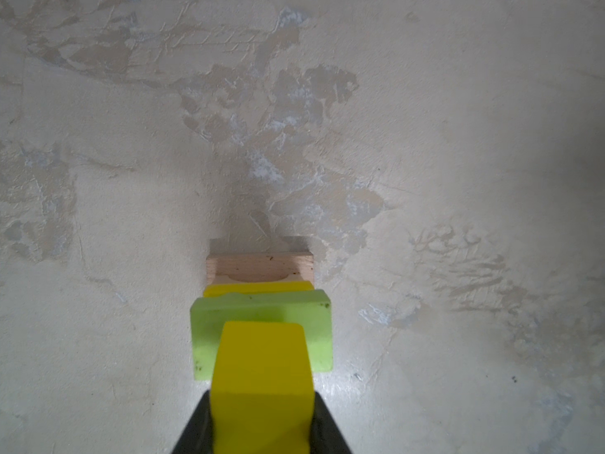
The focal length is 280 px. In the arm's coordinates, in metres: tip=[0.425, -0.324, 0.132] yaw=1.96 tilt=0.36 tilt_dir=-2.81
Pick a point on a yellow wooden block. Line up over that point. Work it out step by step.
Yellow wooden block: pixel (262, 380)
Going straight down, the gripper lands at: (259, 383)
Offset right in the image ≈ 0.000 m
Offset up in the image ≈ 0.012 m
Image right, in the arm's axes = (cos(yaw), sin(yaw)) = (cos(1.96), sin(1.96)) = (-0.379, 0.925)
Image up, in the arm's axes = (-sin(yaw), cos(yaw)) = (-0.925, -0.379)
Move = offset right · image right + offset up · image up = 0.000 · (-0.379, 0.925) + 0.012 · (-0.925, -0.379) = (-0.011, -0.005) m
New position = tip + move = (0.425, -0.324) + (-0.011, -0.005) = (0.414, -0.329) m
Distance to move = √((-0.011)² + (-0.005)²) = 0.012 m
Lined up before moving (within 0.02 m)? 0.012 < 0.02, so yes
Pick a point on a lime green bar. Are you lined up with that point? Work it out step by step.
Lime green bar: pixel (303, 308)
Going straight down, the gripper lands at: (259, 383)
Offset right in the image ≈ 0.019 m
Offset up in the image ≈ 0.016 m
Image right, in the arm's axes = (cos(yaw), sin(yaw)) = (cos(1.96), sin(1.96)) = (-0.379, 0.925)
Image up, in the arm's axes = (-sin(yaw), cos(yaw)) = (-0.925, -0.379)
Move = offset right · image right + offset up · image up = 0.019 · (-0.379, 0.925) + 0.016 · (-0.925, -0.379) = (-0.022, 0.012) m
New position = tip + move = (0.425, -0.324) + (-0.022, 0.012) = (0.403, -0.312) m
Distance to move = √((-0.022)² + 0.012²) = 0.025 m
Lined up (within 0.02 m)? 0.025 ≥ 0.02, so no
